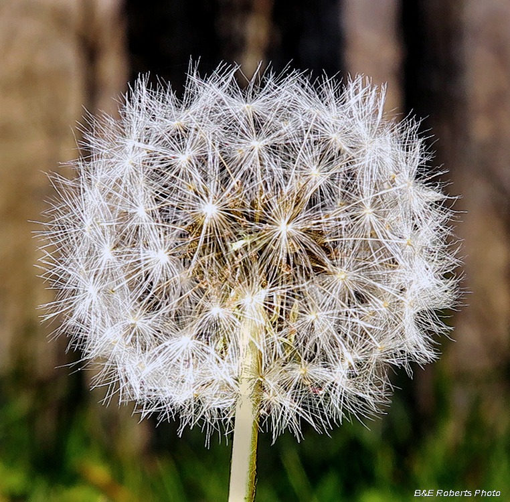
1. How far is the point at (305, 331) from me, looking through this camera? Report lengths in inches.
3.1 inches
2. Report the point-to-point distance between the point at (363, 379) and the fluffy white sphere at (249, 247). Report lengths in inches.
0.9 inches
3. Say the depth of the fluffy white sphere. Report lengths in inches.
2.9 inches
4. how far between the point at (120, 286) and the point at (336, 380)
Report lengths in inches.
1.0 inches
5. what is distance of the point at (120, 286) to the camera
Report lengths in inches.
3.1 inches
